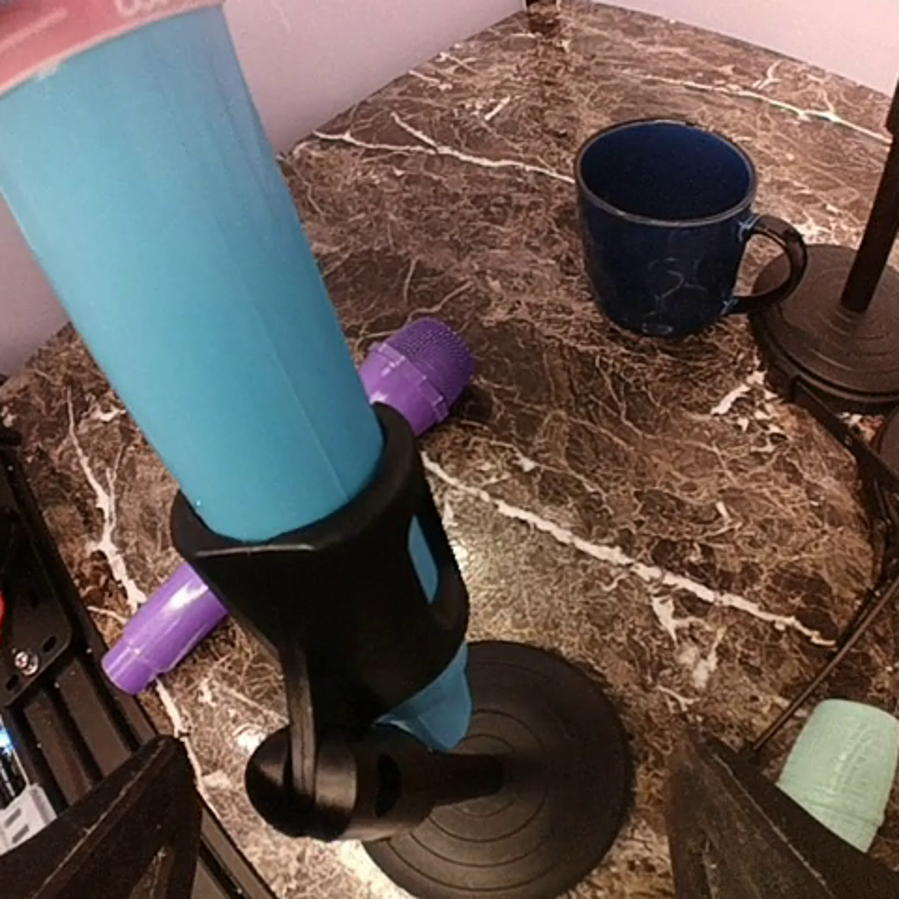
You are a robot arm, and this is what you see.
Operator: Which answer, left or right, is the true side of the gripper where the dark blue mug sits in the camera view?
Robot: right
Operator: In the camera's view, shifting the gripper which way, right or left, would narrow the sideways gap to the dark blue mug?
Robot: right
